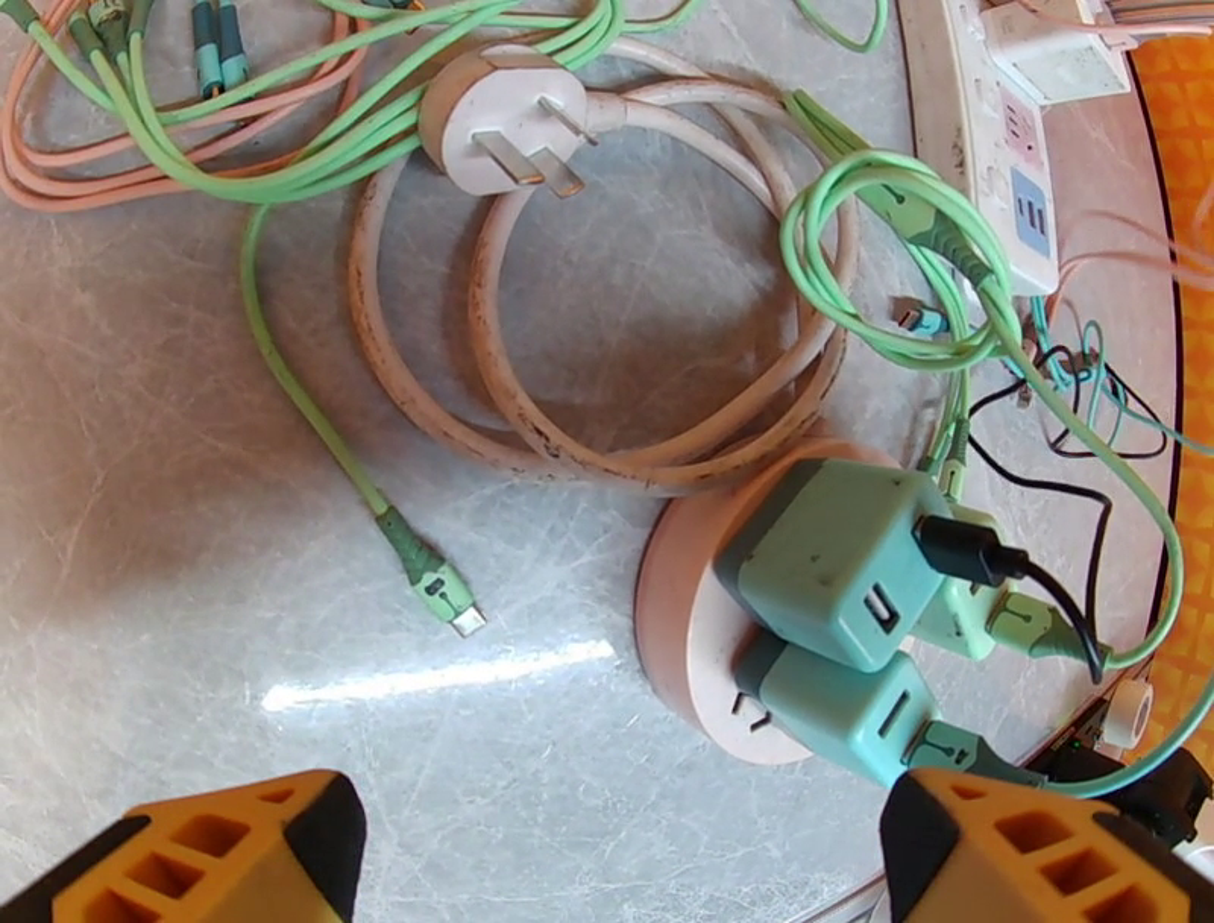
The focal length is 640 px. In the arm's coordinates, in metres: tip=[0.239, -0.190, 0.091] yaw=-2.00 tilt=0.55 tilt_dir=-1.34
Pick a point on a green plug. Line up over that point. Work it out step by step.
Green plug: at (436, 582)
Spot straight below the gripper: (484, 628)
Offset right in the picture ≈ -0.014 m
Offset up in the picture ≈ 0.016 m
Picture right, in the arm's axes = (cos(yaw), sin(yaw)) = (cos(-2.00), sin(-2.00)) = (-0.416, -0.909)
Picture up, in the arm's axes = (-sin(yaw), cos(yaw)) = (0.909, -0.416)
Move = offset right × picture right + offset up × picture up = -0.014 × (-0.416, -0.909) + 0.016 × (0.909, -0.416) = (0.020, 0.006) m
Target = tip + move = (0.239, -0.190) + (0.020, 0.006) = (0.259, -0.184) m
Length of the move = √(0.020² + 0.006²) = 0.021 m
Lined up already (within 0.02 m)? 0.021 ≥ 0.02, so no
